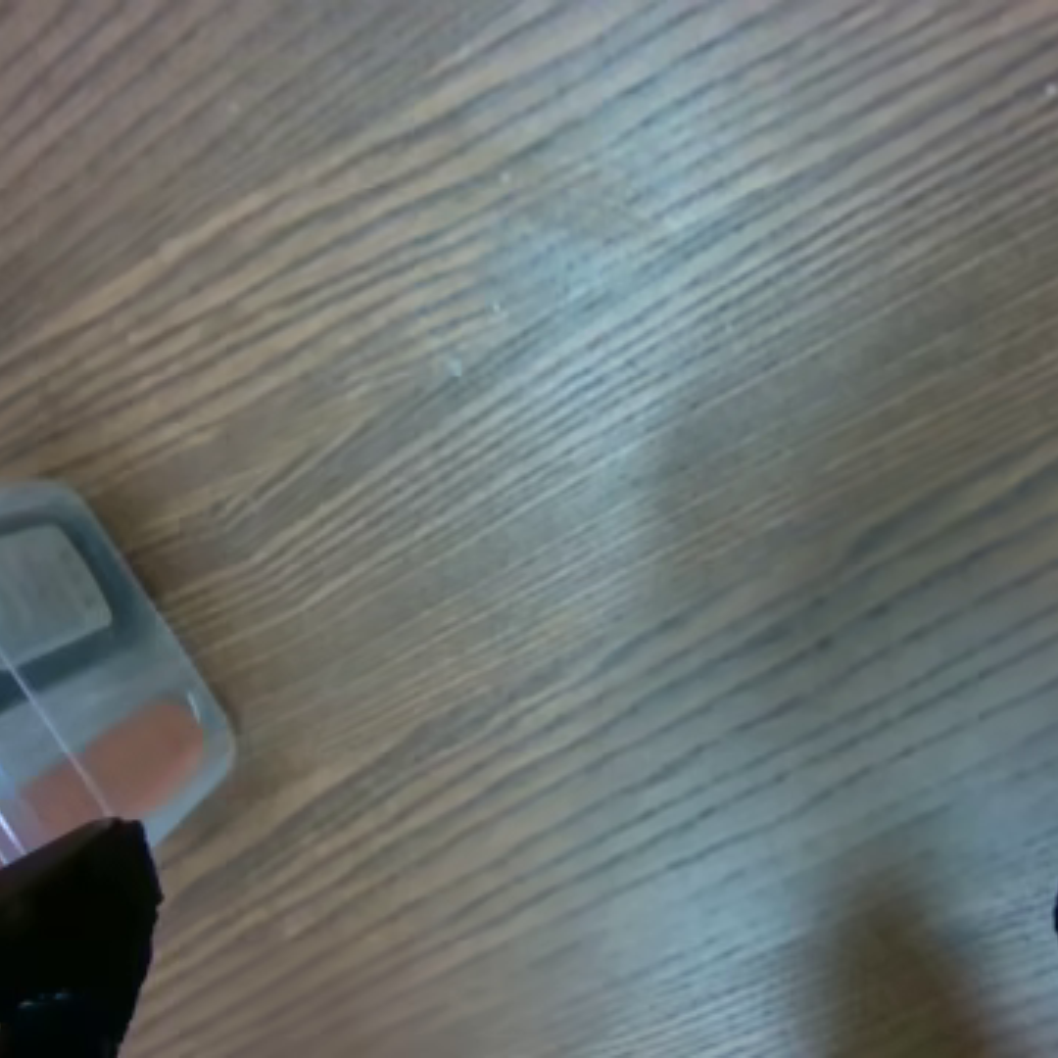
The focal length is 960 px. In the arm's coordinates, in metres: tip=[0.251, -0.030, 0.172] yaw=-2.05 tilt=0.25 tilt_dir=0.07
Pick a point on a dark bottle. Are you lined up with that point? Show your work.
Dark bottle: at (10, 598)
Going straight down, the gripper lands at: (682, 511)
Gap right in the picture ~ -0.175 m
Gap up in the picture ~ -0.020 m
Picture right, in the arm's axes = (cos(yaw), sin(yaw)) = (cos(-2.05), sin(-2.05)) = (-0.461, -0.887)
Picture up, in the arm's axes = (-sin(yaw), cos(yaw)) = (0.887, -0.461)
Move = gap right * picture right + gap up * picture up = -0.175 * (-0.461, -0.887) + (-0.020) * (0.887, -0.461) = (0.063, 0.164) m
New position = tip + move = (0.251, -0.030) + (0.063, 0.164) = (0.314, 0.134) m
Distance to move = sqrt(0.063**2 + 0.164**2) = 0.176 m
Lined up (within 0.02 m)? 0.176 >= 0.02, so no
